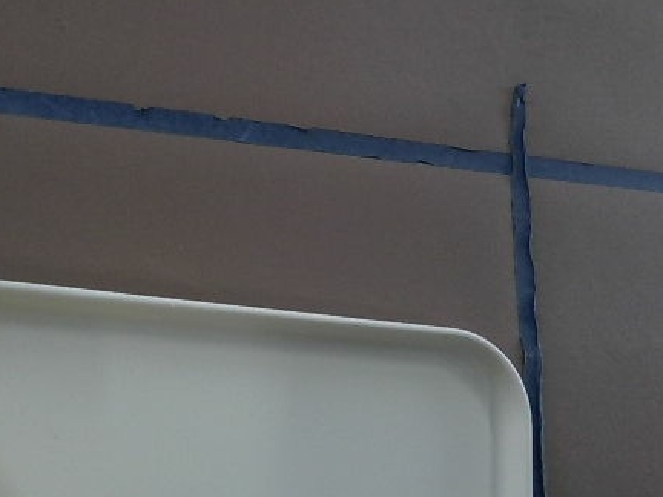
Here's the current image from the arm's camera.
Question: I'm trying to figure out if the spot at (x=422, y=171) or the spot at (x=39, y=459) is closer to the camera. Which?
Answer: The spot at (x=39, y=459).

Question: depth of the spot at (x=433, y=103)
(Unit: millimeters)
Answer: About 313 millimetres.

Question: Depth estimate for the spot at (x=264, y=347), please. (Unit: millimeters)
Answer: About 263 millimetres.

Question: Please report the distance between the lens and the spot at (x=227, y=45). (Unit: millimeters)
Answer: About 285 millimetres.

